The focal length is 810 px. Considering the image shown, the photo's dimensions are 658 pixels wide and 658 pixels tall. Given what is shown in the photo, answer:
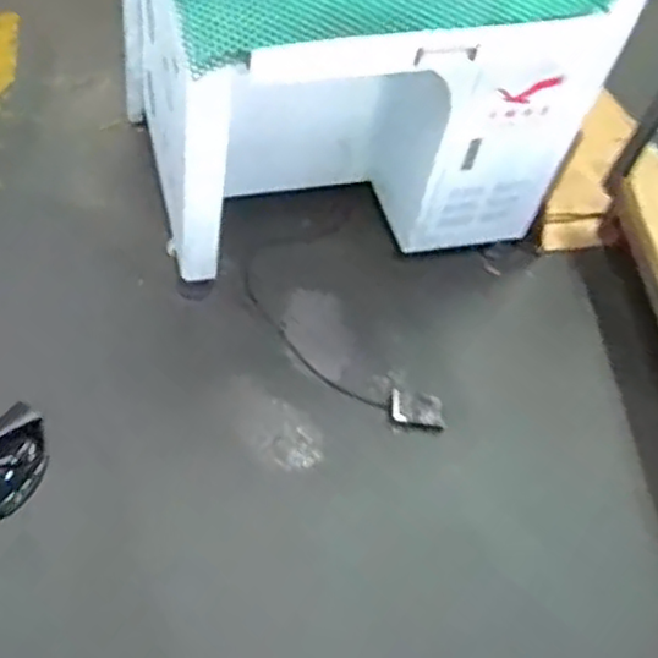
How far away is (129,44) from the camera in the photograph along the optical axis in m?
1.961

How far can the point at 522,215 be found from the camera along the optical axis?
1.946 m

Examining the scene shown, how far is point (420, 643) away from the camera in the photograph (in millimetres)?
1435

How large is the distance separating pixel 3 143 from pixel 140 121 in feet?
1.213

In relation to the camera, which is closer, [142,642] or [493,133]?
[142,642]

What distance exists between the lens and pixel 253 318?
1829 millimetres

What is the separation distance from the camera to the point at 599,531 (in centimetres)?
169.6

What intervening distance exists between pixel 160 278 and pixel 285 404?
0.408 m

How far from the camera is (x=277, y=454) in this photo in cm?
167.2

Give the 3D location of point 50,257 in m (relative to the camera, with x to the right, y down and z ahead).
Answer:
(-0.656, -0.167, 1.844)

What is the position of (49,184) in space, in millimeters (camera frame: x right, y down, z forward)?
(-707, -366, 1964)

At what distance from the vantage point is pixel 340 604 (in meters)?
1.494

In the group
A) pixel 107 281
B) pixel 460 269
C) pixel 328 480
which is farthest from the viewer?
pixel 460 269

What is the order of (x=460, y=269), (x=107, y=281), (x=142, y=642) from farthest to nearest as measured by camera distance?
(x=460, y=269)
(x=107, y=281)
(x=142, y=642)

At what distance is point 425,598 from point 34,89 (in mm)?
1630

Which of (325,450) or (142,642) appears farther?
(325,450)

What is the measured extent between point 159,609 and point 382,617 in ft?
1.253

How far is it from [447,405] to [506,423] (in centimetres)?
12.2

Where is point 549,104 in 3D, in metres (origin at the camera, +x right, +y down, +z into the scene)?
(0.427, -0.442, 1.621)

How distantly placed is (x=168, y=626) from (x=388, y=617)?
1.234ft

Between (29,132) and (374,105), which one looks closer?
(374,105)

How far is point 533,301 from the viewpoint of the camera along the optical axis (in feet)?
6.551

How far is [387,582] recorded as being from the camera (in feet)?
4.972
